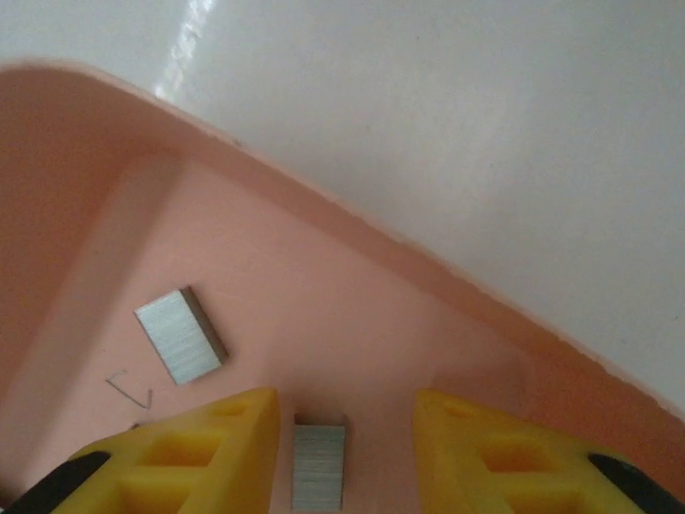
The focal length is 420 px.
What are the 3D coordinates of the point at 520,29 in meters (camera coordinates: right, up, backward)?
(0.041, 0.051, -0.094)

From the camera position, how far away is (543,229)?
0.101 metres

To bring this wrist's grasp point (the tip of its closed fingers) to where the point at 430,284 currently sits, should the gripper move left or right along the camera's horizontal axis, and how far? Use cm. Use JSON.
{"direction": "right", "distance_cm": 1.8}

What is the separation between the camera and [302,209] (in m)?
0.087

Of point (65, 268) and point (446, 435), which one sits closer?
point (446, 435)

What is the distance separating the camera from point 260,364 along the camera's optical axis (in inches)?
3.88

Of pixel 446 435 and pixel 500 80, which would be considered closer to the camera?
pixel 446 435

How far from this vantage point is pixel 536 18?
0.309 feet

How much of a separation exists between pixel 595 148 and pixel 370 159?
53 millimetres

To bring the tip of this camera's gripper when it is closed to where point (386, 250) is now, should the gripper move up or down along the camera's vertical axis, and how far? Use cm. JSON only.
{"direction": "up", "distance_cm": 3.5}

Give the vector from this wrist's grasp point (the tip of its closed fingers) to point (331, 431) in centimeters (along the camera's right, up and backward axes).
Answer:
(-0.4, -0.7, -0.5)

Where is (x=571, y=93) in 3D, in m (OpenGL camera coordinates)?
(0.054, 0.038, -0.097)

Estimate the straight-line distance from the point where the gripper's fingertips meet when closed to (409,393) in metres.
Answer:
0.017

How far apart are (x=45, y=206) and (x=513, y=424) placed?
9.6 cm

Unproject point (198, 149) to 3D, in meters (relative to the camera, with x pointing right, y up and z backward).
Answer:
(-0.028, 0.021, -0.082)

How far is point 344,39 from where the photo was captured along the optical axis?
9.3 centimetres

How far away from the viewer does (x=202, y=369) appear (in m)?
0.095

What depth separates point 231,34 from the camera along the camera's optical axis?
0.302 ft

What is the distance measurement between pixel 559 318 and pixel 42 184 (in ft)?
0.383

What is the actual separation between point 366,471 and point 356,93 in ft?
0.299

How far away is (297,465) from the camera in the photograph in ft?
0.327

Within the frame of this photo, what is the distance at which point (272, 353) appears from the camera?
0.322 ft

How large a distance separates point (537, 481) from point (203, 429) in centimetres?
5.2
